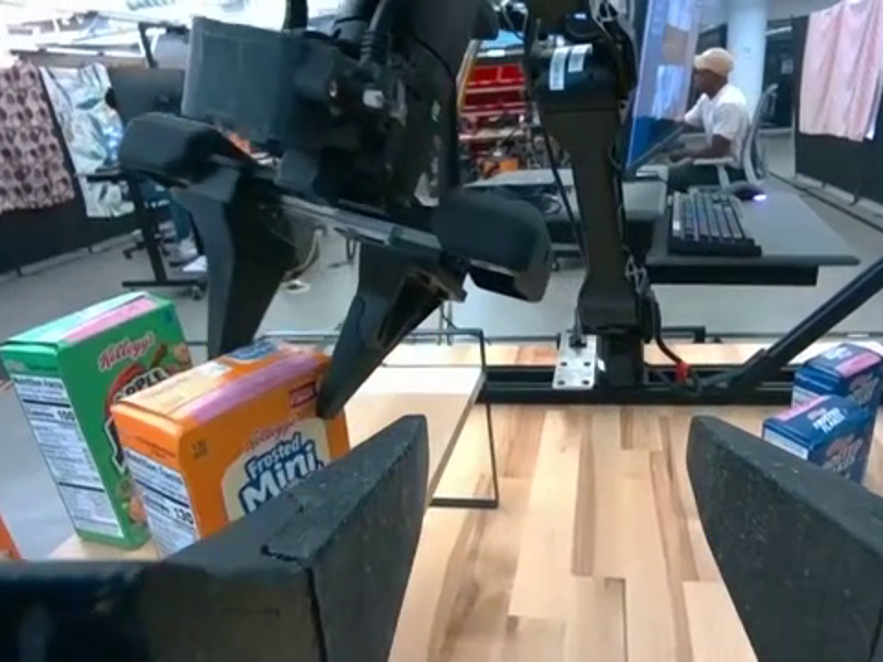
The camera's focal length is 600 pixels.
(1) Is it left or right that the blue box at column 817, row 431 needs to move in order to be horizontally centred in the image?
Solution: left
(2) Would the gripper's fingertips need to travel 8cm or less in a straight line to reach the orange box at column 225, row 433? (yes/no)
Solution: No
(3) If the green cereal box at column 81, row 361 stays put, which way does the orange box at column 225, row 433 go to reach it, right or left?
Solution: left
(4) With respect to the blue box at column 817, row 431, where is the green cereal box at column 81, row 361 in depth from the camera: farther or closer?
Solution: closer
